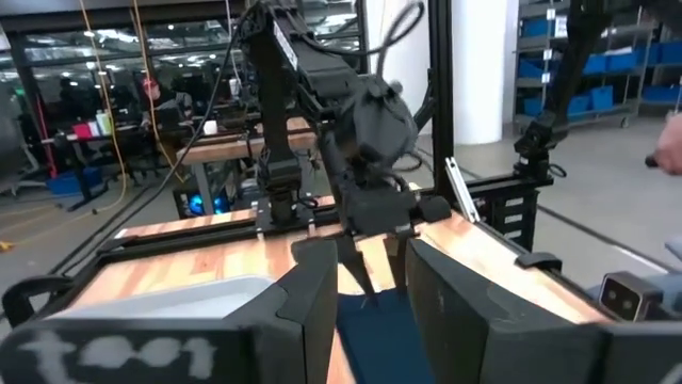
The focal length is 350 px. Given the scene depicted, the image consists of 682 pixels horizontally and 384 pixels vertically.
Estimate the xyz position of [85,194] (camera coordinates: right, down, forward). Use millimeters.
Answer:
(-3107, -10, 4123)

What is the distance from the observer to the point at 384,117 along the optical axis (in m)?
0.323

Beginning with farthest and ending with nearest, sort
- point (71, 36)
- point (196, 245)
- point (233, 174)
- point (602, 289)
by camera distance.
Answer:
point (71, 36) → point (233, 174) → point (196, 245) → point (602, 289)

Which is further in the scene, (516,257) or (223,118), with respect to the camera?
(223,118)

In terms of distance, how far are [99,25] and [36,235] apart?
2.735m

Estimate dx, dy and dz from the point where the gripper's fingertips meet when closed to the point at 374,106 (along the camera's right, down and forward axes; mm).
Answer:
(19, -103, 214)

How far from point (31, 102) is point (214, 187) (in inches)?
151.81

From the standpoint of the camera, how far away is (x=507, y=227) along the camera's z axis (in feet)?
2.712

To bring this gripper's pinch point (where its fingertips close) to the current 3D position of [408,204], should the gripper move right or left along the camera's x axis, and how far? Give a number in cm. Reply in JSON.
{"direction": "right", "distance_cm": 5.7}

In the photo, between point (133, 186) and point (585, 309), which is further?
point (133, 186)

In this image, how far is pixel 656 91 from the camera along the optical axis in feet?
14.995

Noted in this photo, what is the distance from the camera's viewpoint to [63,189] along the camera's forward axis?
4.317m

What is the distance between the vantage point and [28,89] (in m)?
4.225

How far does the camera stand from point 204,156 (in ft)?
6.408

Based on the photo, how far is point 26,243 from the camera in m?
3.160

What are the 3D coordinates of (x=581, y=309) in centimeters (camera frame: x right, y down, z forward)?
(29.2, 14.0, 41.9)

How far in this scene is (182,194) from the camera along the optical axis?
8.533 ft

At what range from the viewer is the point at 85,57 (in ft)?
13.937

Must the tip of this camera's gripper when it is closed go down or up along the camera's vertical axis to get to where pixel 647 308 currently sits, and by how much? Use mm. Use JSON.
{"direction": "down", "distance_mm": 100}

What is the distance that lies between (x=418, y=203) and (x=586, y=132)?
5793 mm

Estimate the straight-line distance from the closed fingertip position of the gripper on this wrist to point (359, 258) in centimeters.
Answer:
27.5

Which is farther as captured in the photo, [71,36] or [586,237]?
[71,36]

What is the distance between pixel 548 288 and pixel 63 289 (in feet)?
2.471

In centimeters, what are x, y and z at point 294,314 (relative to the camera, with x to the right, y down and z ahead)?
(-0.9, 2.1, 6.2)

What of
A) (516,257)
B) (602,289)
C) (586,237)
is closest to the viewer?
(602,289)

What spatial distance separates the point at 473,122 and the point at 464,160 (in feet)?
2.093

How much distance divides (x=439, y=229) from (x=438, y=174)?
14.7 centimetres
